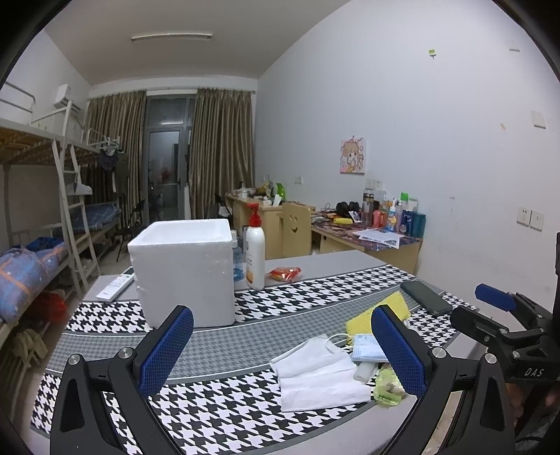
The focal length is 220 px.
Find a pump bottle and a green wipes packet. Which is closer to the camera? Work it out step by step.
Pump bottle: pixel (254, 252), depth ~ 47.0 cm
Green wipes packet: pixel (387, 385), depth ~ 20.8 cm
Compare the depths: 20.8 < 47.0
Answer: green wipes packet
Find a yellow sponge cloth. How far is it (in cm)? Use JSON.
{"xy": [360, 324], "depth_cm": 33.0}
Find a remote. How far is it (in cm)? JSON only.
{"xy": [116, 287], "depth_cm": 39.2}
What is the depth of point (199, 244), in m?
0.30
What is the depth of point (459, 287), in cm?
90.3
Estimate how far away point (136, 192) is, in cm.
301.2
